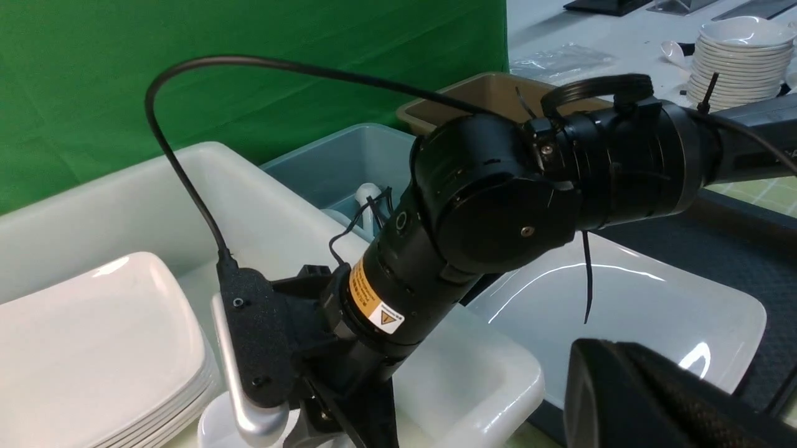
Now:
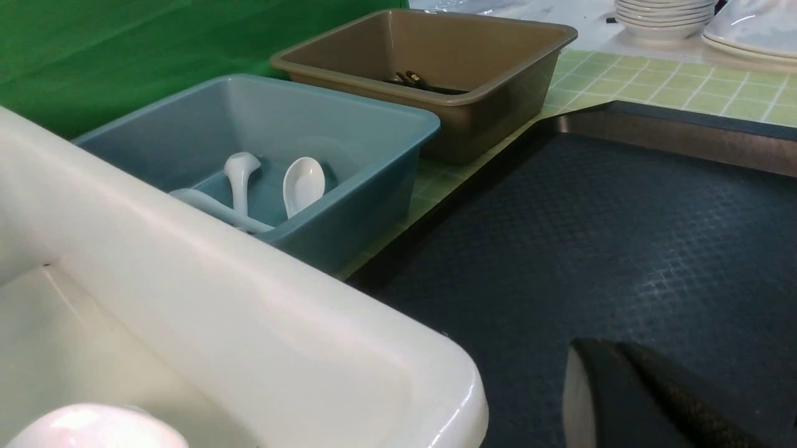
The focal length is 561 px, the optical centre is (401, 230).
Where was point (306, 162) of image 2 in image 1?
hidden
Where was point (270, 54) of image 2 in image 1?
[397, 106]
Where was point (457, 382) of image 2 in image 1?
[528, 369]
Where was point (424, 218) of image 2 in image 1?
hidden
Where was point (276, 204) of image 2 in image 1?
hidden
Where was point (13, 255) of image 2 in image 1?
[211, 245]
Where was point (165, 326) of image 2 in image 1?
hidden
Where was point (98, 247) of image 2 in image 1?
[291, 254]
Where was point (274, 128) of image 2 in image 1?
[395, 168]
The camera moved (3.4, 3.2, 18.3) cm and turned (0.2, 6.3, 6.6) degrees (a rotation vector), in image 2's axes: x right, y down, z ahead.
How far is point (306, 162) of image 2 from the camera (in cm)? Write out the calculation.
Match in image 1: hidden, so can't triangulate
Depth ≈ 56.1 cm
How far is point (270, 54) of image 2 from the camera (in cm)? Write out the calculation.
Match in image 1: (397, 106)
Lens distortion: small
With the camera's turn undone = (397, 106) rotated by (-0.2, -6.3, -6.6) degrees = (321, 112)
Disparity in y = 112 - 54 = 58 px
Pixels from centre = 112 - 230 = -118 px
Depth = (focal length * move down - pixels from centre * move ahead) / disparity = (561 * 3.2 - (-118) * 18.3) / 58 = (1795.2 - (-2159.4)) / 58 = 3954.6 / 58 = 68.2 cm
